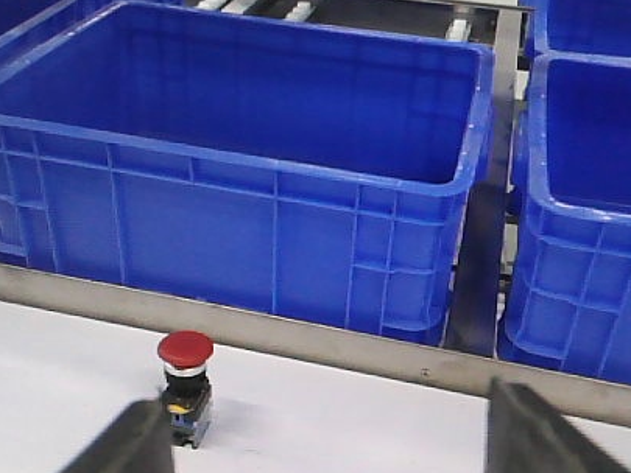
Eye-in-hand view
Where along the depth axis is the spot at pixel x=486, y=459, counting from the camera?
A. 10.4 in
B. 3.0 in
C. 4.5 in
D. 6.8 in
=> C
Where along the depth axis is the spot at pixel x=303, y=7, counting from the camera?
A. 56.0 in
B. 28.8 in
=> A
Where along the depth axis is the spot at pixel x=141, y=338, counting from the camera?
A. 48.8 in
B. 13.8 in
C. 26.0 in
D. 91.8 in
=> C
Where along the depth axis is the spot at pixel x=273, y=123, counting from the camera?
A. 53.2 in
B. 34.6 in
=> B
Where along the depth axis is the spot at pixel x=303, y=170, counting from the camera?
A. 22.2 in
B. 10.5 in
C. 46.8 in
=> A
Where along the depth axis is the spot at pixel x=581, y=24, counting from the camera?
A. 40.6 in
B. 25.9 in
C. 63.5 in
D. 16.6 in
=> A
